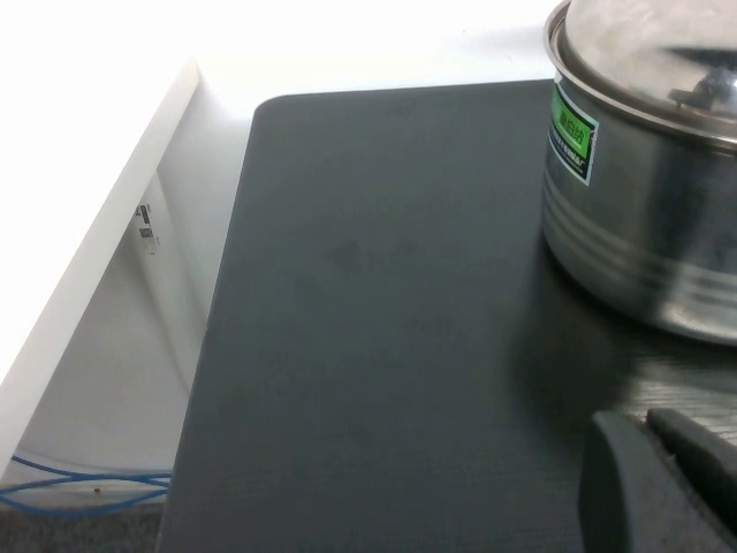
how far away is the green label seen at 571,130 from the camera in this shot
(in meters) 0.373m
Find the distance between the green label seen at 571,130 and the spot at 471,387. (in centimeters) 14.8cm
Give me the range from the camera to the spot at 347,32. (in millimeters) 641mm
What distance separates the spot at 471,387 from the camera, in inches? 14.7in
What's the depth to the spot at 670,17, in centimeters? 34.8cm
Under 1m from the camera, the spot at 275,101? yes
